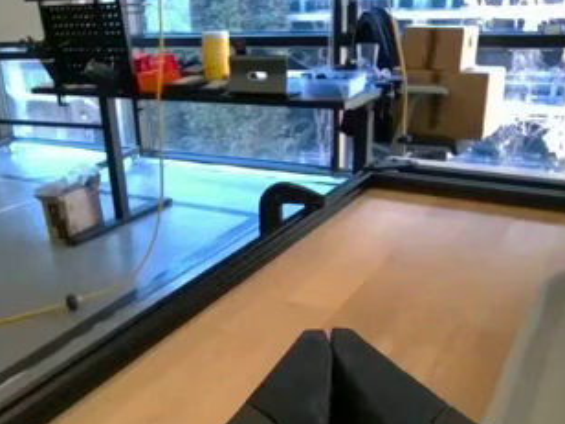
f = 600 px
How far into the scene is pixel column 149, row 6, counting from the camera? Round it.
around 386 centimetres
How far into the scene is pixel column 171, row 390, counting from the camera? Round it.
around 40 centimetres
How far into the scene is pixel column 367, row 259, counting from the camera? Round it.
around 59 centimetres
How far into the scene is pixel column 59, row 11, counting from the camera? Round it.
around 233 centimetres
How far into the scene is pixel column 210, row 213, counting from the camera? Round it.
around 323 centimetres
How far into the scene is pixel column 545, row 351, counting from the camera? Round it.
around 43 centimetres
